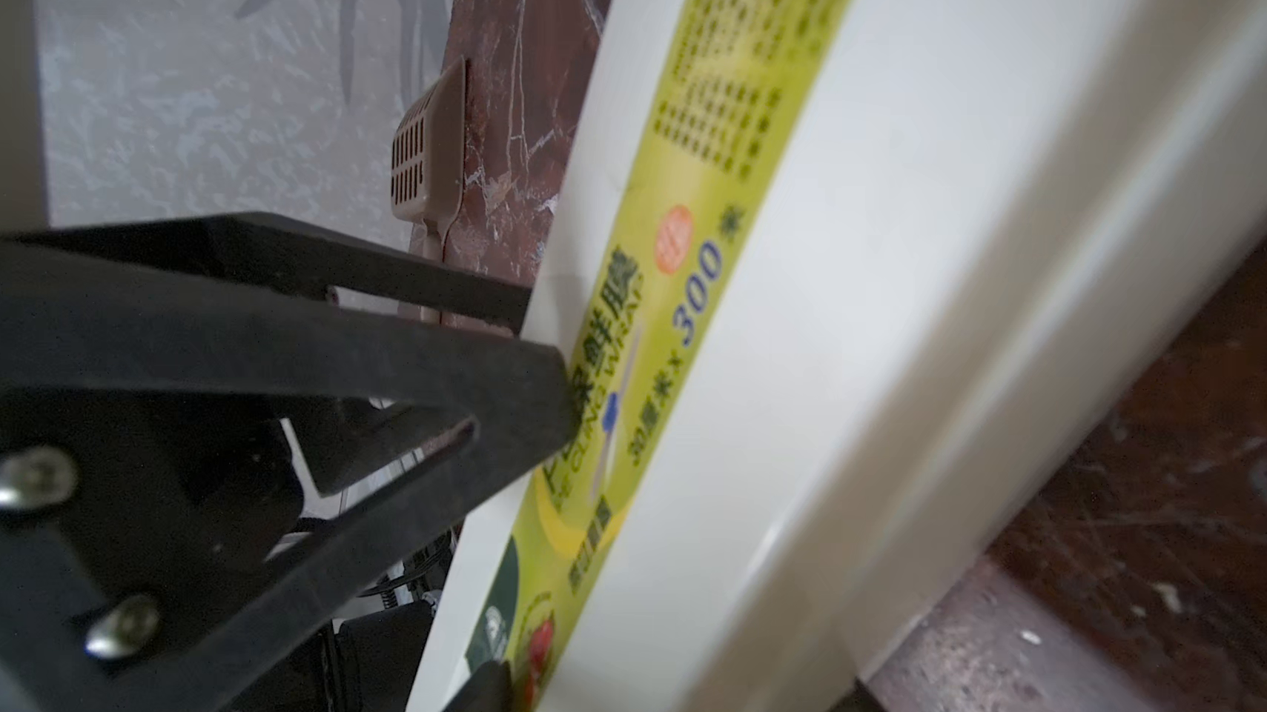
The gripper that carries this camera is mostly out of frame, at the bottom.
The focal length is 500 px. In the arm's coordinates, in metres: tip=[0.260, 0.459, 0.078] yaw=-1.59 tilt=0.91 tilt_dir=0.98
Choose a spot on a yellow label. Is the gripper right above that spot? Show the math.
Yellow label: at (767, 1)
Spot straight below the gripper: (662, 682)
Gap right in the image ≈ 0.036 m
Gap up in the image ≈ 0.092 m
Image right, in the arm's axes = (cos(yaw), sin(yaw)) = (cos(-1.59), sin(-1.59)) = (-0.019, -1.000)
Image up, in the arm's axes = (-sin(yaw), cos(yaw)) = (1.000, -0.019)
Move = gap right × image right + gap up × image up = 0.036 × (-0.019, -1.000) + 0.092 × (1.000, -0.019) = (0.091, -0.038) m
Target = tip + move = (0.260, 0.459) + (0.091, -0.038) = (0.351, 0.421) m
Distance to move = √(0.091² + (-0.038)²) = 0.099 m
Lined up (within 0.02 m)? 0.099 ≥ 0.02, so no
